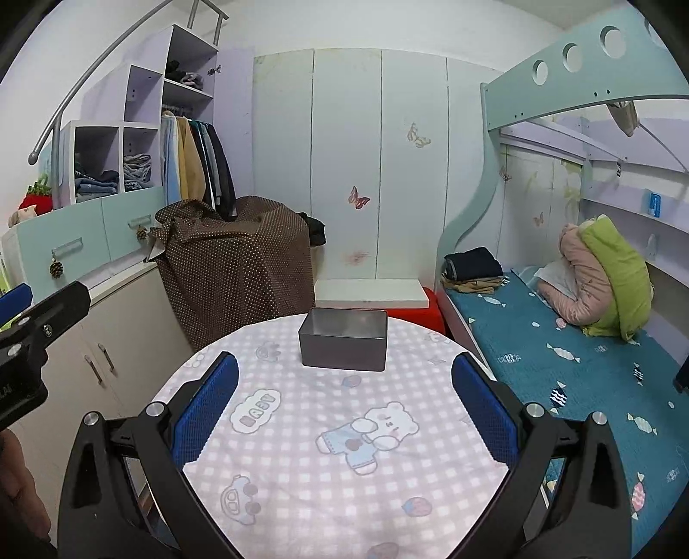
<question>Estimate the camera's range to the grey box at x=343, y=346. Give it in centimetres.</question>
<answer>Maybe 41.2 cm.</answer>
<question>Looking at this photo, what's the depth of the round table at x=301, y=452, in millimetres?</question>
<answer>About 277 mm from the camera.</answer>
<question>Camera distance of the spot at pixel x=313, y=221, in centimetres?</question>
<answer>That's 136.0 cm.</answer>
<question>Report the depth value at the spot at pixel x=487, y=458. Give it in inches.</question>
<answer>About 9.4 in from the camera.</answer>
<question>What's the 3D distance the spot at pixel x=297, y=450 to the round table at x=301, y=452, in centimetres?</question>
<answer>roughly 0.6 cm</answer>
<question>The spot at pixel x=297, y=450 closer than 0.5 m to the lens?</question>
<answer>Yes</answer>
